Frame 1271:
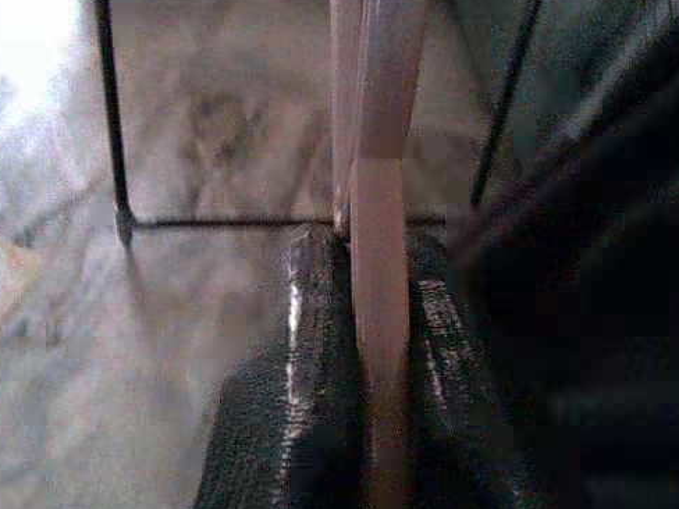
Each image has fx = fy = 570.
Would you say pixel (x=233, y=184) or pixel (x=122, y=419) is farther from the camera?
I'd go with pixel (x=233, y=184).
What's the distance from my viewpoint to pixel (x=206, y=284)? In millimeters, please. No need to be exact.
Pixel (x=206, y=284) sits about 805 mm away.
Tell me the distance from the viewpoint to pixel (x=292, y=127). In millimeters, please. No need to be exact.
994 mm or so.
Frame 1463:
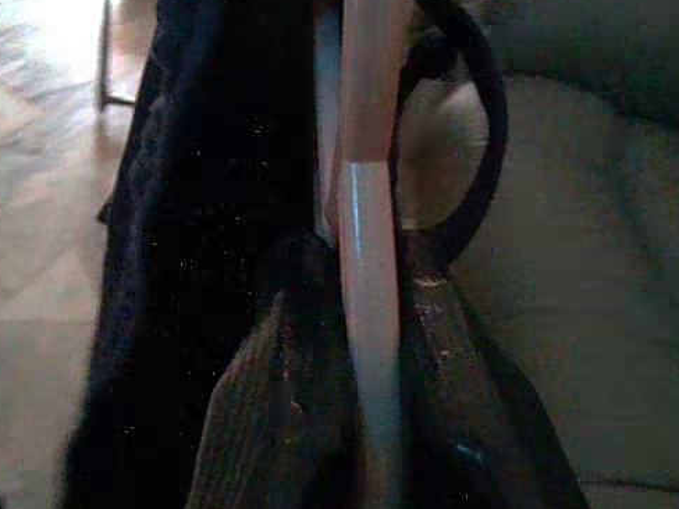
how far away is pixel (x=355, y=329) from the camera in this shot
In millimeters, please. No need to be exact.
Roughly 67 mm.
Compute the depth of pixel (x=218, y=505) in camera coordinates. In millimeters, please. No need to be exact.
Depth: 55 mm.
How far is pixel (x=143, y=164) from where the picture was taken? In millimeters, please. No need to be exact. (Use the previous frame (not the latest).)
Close to 890 mm.
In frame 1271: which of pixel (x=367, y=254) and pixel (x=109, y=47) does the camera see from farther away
That would be pixel (x=109, y=47).
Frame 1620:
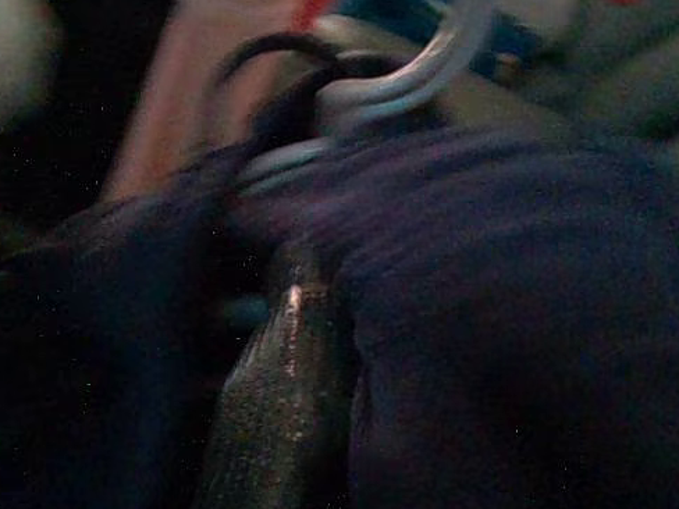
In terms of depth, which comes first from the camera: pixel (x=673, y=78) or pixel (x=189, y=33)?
That would be pixel (x=189, y=33).
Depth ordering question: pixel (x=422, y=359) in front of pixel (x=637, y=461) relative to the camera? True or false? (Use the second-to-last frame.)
true
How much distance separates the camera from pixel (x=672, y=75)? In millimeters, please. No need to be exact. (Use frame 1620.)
Roughly 966 mm.
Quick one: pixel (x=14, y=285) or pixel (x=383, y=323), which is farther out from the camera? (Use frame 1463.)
It would be pixel (x=14, y=285).
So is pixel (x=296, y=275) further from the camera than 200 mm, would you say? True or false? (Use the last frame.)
false
